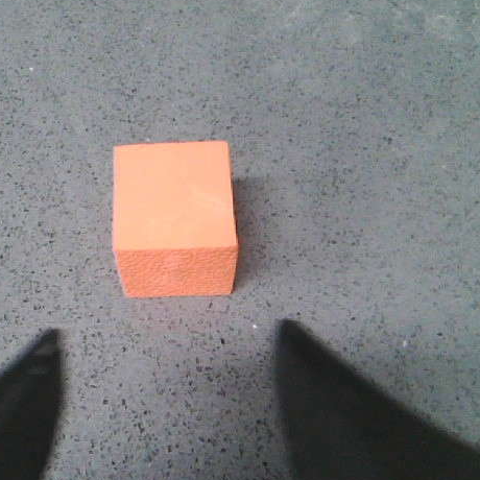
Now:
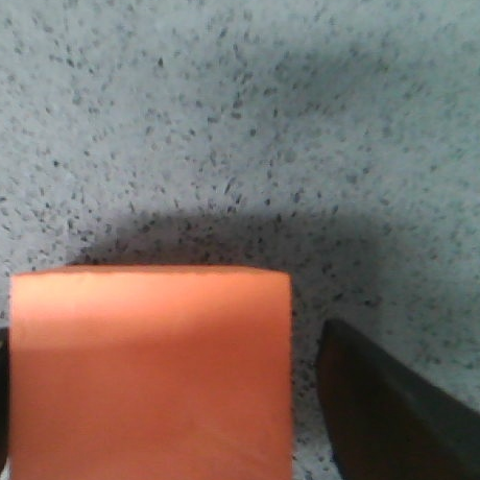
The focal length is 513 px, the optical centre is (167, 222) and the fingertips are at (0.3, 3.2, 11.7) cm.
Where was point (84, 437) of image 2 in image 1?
[145, 199]
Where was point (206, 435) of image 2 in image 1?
[196, 195]
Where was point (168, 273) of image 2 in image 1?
[178, 144]
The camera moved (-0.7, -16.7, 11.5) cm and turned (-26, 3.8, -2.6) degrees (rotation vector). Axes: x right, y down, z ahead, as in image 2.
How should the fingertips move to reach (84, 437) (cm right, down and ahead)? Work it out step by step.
Match in image 1: (145, 199)
Lens distortion: small
With the camera's turn undone = (145, 199) rotated by (26, -3.8, 2.6) degrees = (112, -60)
Disparity in y = -60 - 437 = -497 px
Pixels from centre = -60 - 222 = -282 px
Depth = (focal length * move down - pixels from centre * move ahead) / disparity = (513 * (-16.7) - (-282) * 11.5) / (-497) = (-8567.1 - (-3243)) / (-497) = -5324.1 / (-497) = 10.7 cm
Right of the camera = (x - centre x) * depth / focal length = (84 - 167) * 10.7 / 513 = -1.7 cm
Down from the camera = (y - centre y) * depth / focal length = (437 - 222) * 10.7 / 513 = 4.5 cm
From the fingertips = (right, down, depth) - fingertips = (-1.7, 4.5, 10.7) - (0.3, 3.2, 11.7) = (-2.0, 1.3, -1.0) cm
Between the fingers? maybe
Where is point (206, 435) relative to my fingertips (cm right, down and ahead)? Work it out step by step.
Match in image 1: (196, 195)
Lens distortion: small
With the camera's turn undone = (196, 195) rotated by (26, -3.8, 2.6) degrees = (170, -61)
Disparity in y = -61 - 435 = -496 px
Pixels from centre = -61 - 222 = -283 px
Depth = (focal length * move down - pixels from centre * move ahead) / disparity = (513 * (-16.7) - (-283) * 11.5) / (-496) = (-8567.1 - (-3254.5)) / (-496) = -5312.6 / (-496) = 10.7 cm
Right of the camera = (x - centre x) * depth / focal length = (206 - 167) * 10.7 / 513 = 0.8 cm
Down from the camera = (y - centre y) * depth / focal length = (435 - 222) * 10.7 / 513 = 4.4 cm
From the fingertips = (right, down, depth) - fingertips = (0.8, 4.4, 10.7) - (0.3, 3.2, 11.7) = (0.5, 1.2, -1.0) cm
Between the fingers? yes
